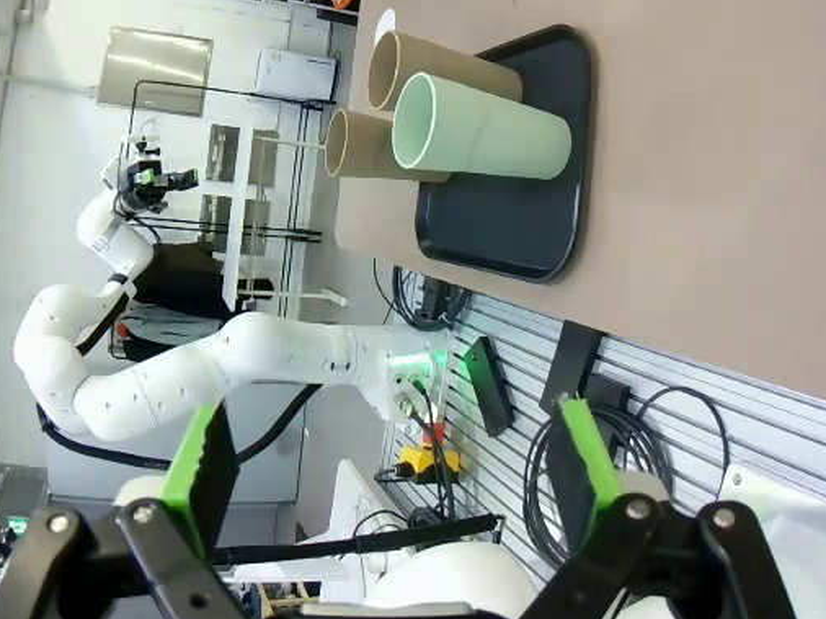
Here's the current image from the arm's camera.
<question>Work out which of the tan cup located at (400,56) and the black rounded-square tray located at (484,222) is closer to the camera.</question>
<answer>the tan cup</answer>
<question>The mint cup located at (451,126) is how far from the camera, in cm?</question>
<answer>47.9 cm</answer>
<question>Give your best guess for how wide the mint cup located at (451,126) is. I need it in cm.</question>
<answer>7.1 cm</answer>
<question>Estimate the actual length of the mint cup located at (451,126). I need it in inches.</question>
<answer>6.8 in</answer>
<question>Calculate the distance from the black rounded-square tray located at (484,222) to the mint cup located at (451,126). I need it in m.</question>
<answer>0.228 m</answer>
